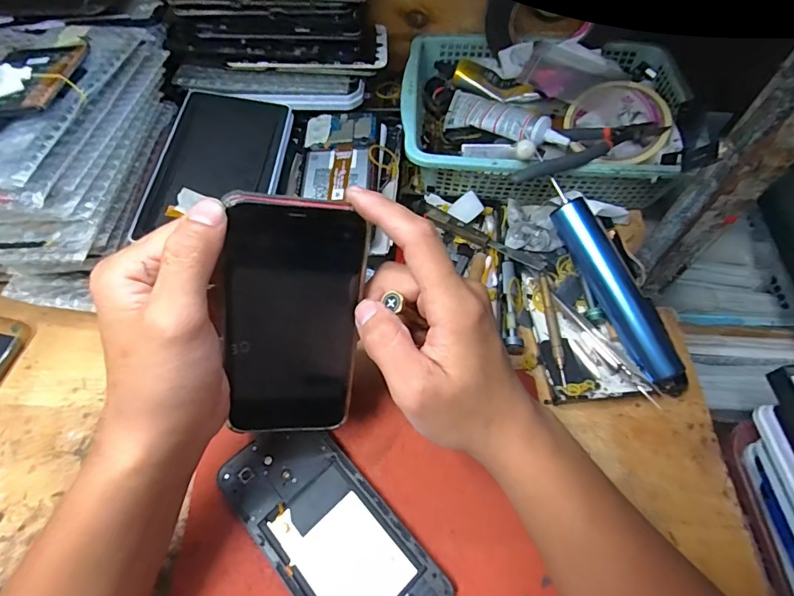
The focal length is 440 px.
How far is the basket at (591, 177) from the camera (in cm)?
44.3
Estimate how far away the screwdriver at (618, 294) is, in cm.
34.9
